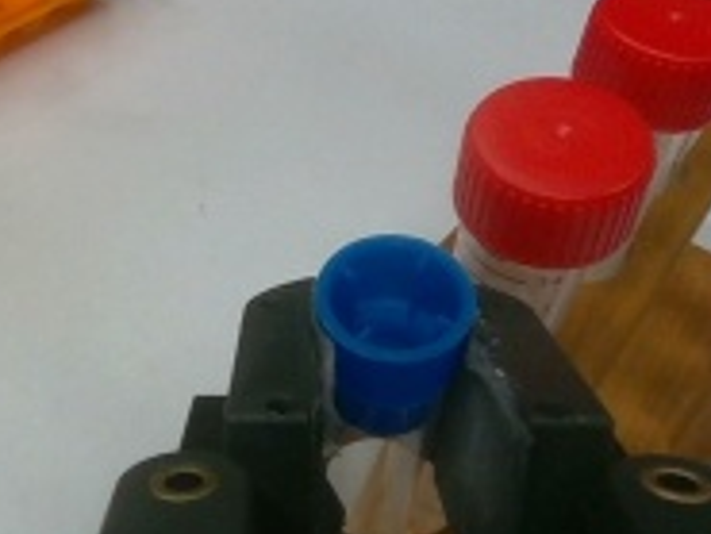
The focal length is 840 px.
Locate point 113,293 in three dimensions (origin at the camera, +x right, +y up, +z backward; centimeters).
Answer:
(-7.3, -0.8, -24.7)

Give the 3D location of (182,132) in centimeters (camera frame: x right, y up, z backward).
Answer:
(-6.4, 4.9, -30.6)

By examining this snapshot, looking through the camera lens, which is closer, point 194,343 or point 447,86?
point 194,343

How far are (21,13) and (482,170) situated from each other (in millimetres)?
289

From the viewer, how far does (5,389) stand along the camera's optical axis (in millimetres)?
219

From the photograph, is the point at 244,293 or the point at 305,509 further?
the point at 244,293

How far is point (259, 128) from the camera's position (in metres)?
0.311

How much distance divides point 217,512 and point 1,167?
252 millimetres

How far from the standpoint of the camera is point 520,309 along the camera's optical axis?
93mm

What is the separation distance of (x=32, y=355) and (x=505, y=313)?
0.573 feet

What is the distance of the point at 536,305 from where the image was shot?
0.088m

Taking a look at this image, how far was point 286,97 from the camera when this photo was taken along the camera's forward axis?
0.327 metres

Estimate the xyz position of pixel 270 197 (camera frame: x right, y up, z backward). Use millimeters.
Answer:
(-29, 23, -285)

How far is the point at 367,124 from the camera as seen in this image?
31.9 cm

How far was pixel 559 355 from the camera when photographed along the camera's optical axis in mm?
84

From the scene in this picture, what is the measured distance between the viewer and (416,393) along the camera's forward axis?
0.087 meters

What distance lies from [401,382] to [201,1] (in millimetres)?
326

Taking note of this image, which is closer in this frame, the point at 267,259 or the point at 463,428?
the point at 463,428

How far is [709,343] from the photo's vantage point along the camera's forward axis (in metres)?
0.232

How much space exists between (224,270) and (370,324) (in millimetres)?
171

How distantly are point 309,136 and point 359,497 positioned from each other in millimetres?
230

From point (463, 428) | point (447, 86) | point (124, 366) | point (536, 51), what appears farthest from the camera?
point (536, 51)

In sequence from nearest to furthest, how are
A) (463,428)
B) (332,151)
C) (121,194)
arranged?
(463,428), (121,194), (332,151)
